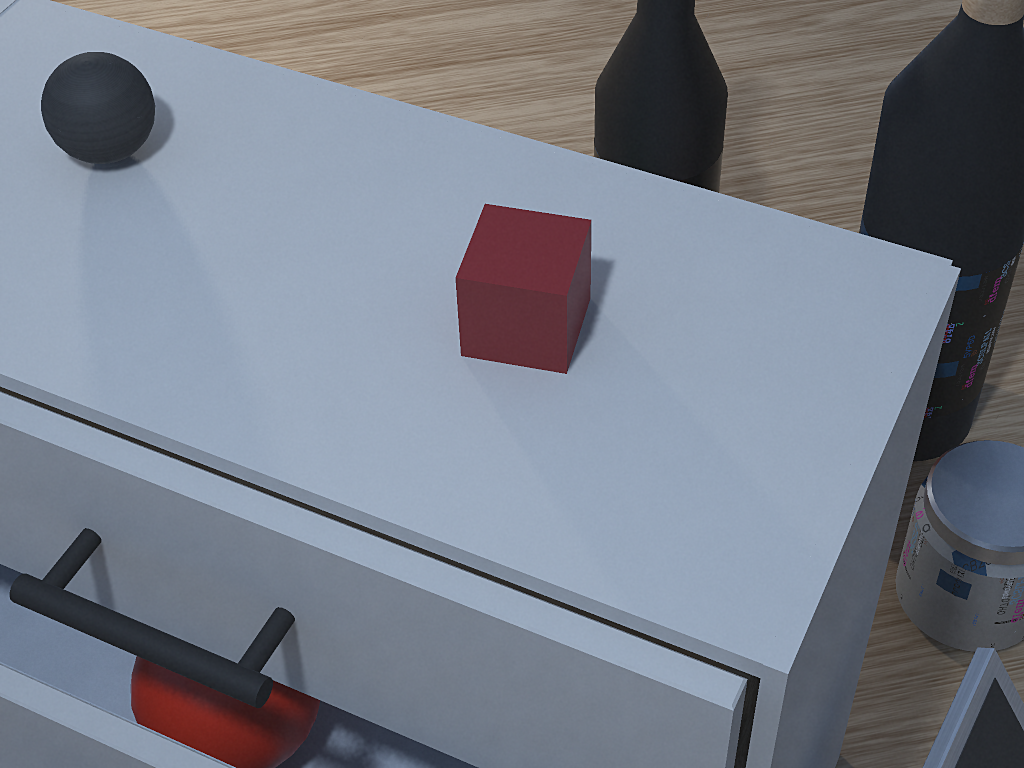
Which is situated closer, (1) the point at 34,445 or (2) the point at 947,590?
(1) the point at 34,445

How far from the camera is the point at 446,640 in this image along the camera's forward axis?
0.525 metres

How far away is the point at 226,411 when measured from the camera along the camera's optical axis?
21.51 inches

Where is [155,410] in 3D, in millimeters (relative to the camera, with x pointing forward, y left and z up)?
(547, 121, -9)

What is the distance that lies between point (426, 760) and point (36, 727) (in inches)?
6.76

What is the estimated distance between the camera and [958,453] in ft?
2.814

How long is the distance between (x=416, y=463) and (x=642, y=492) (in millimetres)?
74

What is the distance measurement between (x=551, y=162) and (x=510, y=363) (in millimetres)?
108

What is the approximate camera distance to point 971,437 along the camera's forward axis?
98.8 cm

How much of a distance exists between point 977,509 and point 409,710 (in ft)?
1.256

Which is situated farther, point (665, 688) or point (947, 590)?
point (947, 590)

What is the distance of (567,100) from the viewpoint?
1220mm

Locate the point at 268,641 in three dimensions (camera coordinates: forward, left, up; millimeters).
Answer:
(553, 83, -88)

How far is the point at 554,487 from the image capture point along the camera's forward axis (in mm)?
521

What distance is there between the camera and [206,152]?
639 millimetres

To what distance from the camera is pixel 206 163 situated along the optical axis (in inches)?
24.96

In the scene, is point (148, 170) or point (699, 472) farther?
point (148, 170)
